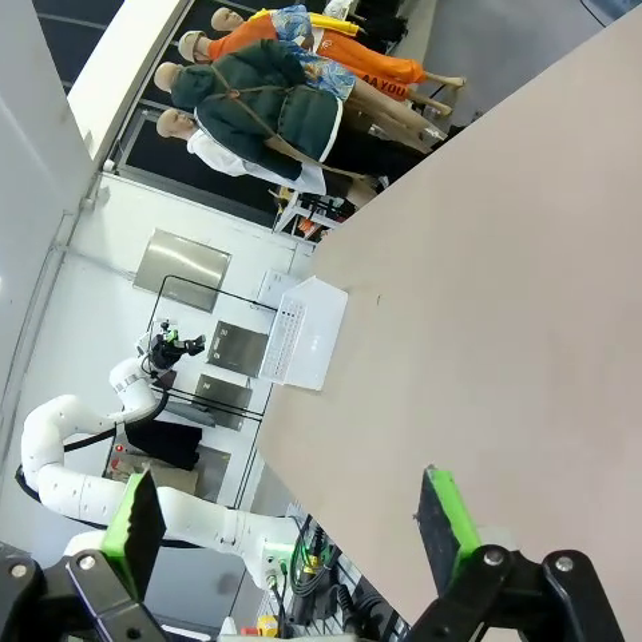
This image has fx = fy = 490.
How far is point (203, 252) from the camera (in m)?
4.292
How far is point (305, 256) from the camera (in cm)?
447.6
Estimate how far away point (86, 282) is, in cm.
404.5
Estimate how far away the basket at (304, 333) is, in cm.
87.2
